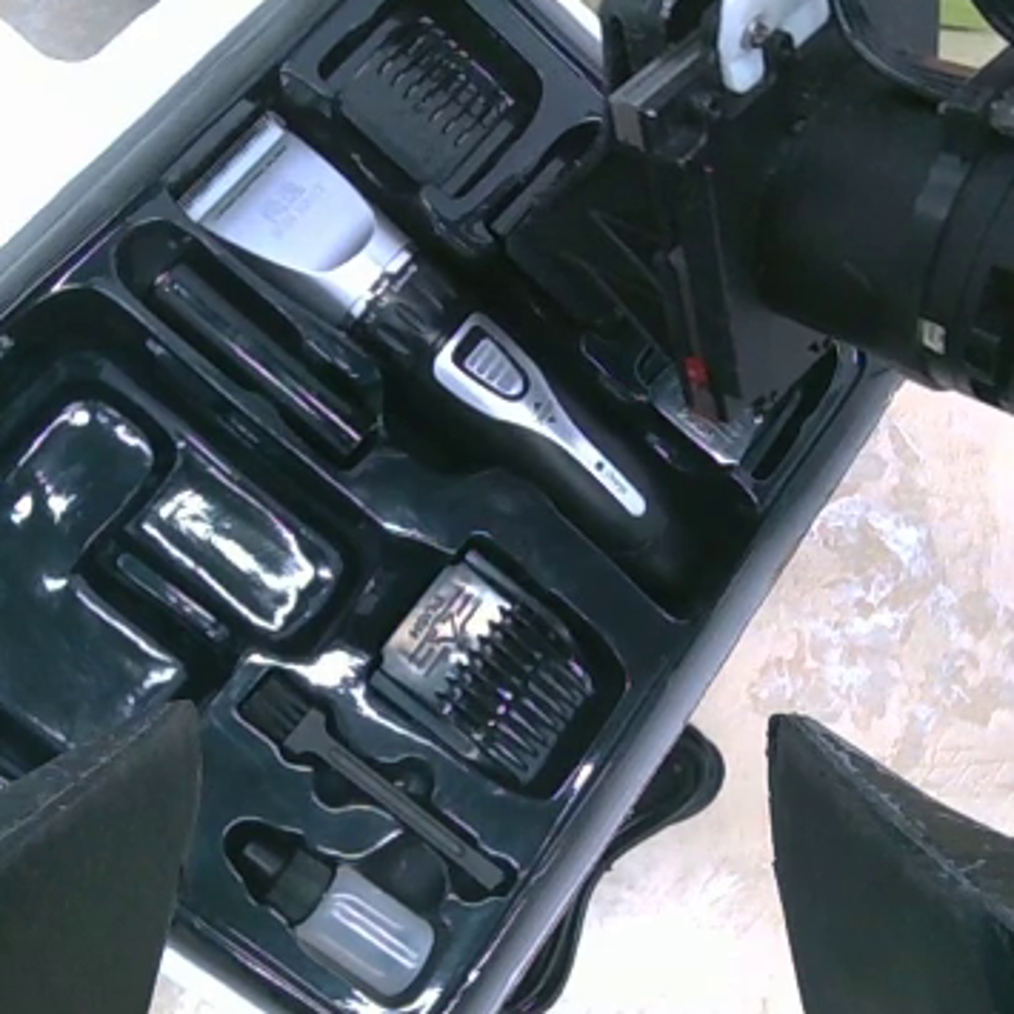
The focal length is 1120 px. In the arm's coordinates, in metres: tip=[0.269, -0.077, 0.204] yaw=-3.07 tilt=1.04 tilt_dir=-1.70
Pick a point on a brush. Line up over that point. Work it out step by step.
Brush: at (367, 781)
Spot straight below the gripper: (316, 735)
Offset right in the image: about 0.013 m
Offset up in the image: about -0.012 m
Image right, in the arm's axes = (cos(yaw), sin(yaw)) = (cos(-3.07), sin(-3.07)) = (-0.997, -0.072)
Image up, in the arm's axes = (-sin(yaw), cos(yaw)) = (0.072, -0.997)
Move = offset right * image right + offset up * image up = 0.013 * (-0.997, -0.072) + (-0.012) * (0.072, -0.997) = (-0.014, 0.011) m
Target = tip + move = (0.269, -0.077) + (-0.014, 0.011) = (0.255, -0.066) m
Distance to move = sqrt((-0.014)^2 + 0.011^2) = 0.018 m
Lined up before the move (within 0.02 m)? 0.018 < 0.02, so yes
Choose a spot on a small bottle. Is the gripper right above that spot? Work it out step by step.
Small bottle: at (347, 926)
Spot straight below the gripper: (316, 735)
Offset right in the image: about 0.009 m
Offset up in the image: about -0.048 m
Image right, in the arm's axes = (cos(yaw), sin(yaw)) = (cos(-3.07), sin(-3.07)) = (-0.997, -0.072)
Image up, in the arm's axes = (-sin(yaw), cos(yaw)) = (0.072, -0.997)
Move = offset right * image right + offset up * image up = 0.009 * (-0.997, -0.072) + (-0.048) * (0.072, -0.997) = (-0.012, 0.047) m
Target = tip + move = (0.269, -0.077) + (-0.012, 0.047) = (0.257, -0.030) m
Distance to move = sqrt((-0.012)^2 + 0.047^2) = 0.049 m
Lined up (within 0.02 m)? 0.049 >= 0.02, so no
